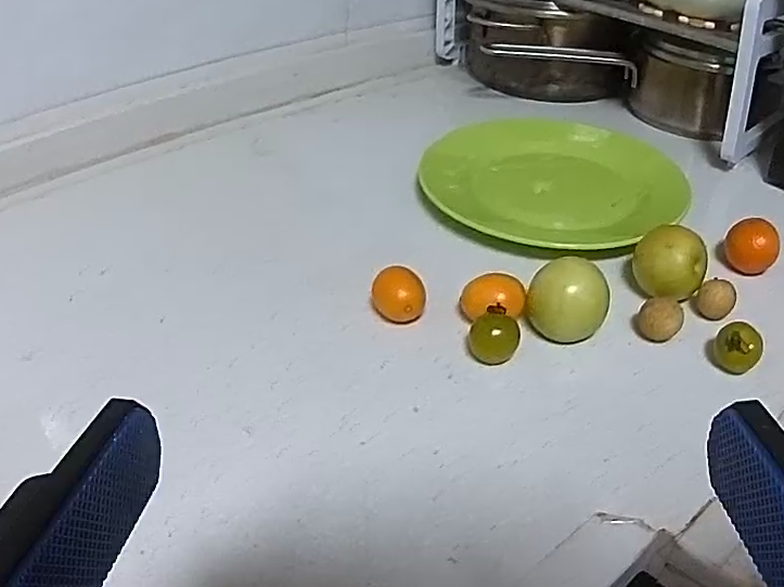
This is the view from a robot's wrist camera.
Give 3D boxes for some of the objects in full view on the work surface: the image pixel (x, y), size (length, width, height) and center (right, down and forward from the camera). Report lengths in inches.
green round fruit: [493, 337], [0.9, 0.7, 0.9], [2.2, 1.1, 14.6] in

